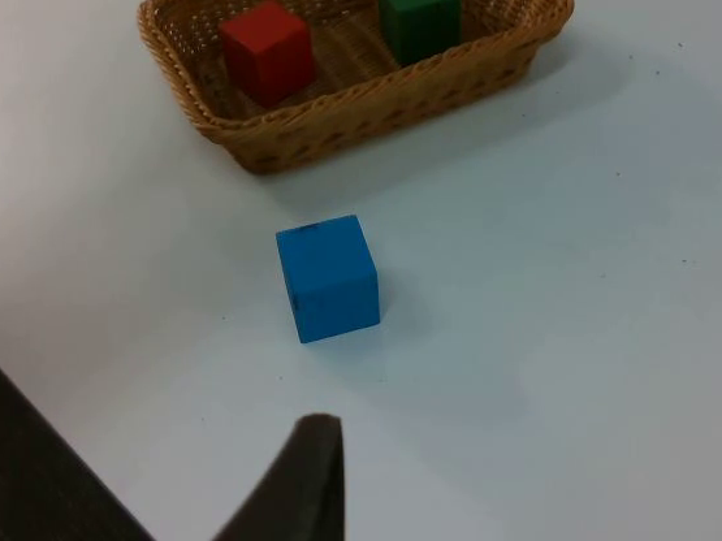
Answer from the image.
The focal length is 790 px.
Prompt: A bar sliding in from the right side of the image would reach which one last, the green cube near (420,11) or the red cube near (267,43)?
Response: the red cube

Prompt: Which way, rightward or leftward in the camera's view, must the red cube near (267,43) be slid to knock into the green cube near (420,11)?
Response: rightward

